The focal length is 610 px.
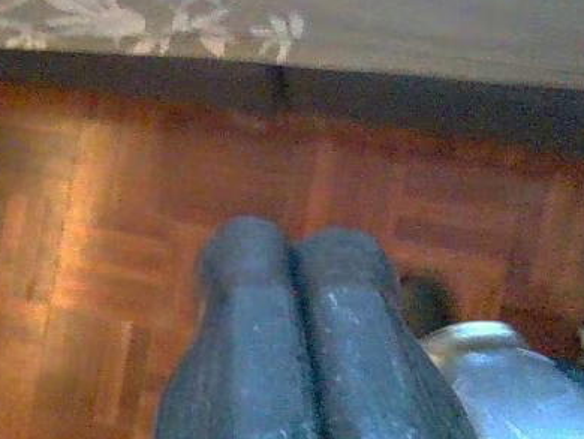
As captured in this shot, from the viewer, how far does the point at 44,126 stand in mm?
686

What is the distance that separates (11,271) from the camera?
27.31 inches

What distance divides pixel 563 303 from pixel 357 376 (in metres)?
0.672

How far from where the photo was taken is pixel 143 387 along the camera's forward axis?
0.694 metres

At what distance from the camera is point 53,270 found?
0.691 m

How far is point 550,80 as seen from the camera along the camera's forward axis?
1.312 ft

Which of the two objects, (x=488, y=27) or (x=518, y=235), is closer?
(x=488, y=27)

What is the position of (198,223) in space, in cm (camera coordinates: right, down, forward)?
(-10.8, 0.5, 68.4)

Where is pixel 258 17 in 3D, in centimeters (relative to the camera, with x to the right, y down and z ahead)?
(-2.2, -12.6, 37.4)

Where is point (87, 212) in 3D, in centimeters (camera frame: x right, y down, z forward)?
(-24.0, -0.9, 68.7)

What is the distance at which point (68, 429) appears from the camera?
69.3 centimetres

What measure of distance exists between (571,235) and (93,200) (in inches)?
20.88

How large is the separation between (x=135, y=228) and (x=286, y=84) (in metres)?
0.268

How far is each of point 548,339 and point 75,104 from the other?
1.949ft

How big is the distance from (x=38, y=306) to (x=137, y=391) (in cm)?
15.6

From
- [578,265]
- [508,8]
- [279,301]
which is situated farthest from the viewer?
[578,265]

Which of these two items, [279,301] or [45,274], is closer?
[279,301]

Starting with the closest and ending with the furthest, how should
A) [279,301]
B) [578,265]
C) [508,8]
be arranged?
1. [279,301]
2. [508,8]
3. [578,265]

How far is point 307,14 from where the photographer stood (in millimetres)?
359

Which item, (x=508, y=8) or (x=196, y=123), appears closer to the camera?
(x=508, y=8)

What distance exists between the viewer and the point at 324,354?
65 millimetres

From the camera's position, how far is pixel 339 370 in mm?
63

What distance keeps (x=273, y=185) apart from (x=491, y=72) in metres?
0.318
